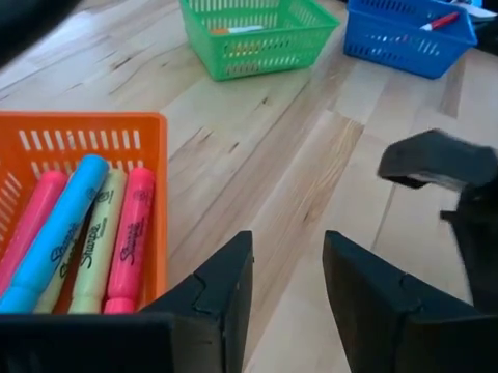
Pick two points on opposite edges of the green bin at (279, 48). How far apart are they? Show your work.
Real size ≈ 14.8 cm
Edges: (189, 39), (326, 39)
Apparent size = 326 - 189 = 137 px
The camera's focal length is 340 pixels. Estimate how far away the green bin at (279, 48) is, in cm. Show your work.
Distance from the camera = focal length * real size / apparent size = 340 * 14.8 / 137 = 36.7 cm
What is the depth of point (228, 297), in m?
0.065
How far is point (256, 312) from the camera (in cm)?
20.8
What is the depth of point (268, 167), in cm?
28.7
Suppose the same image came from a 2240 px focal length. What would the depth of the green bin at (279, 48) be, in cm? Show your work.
Distance from the camera = focal length * real size / apparent size = 2240 * 14.8 / 137 = 242.0 cm
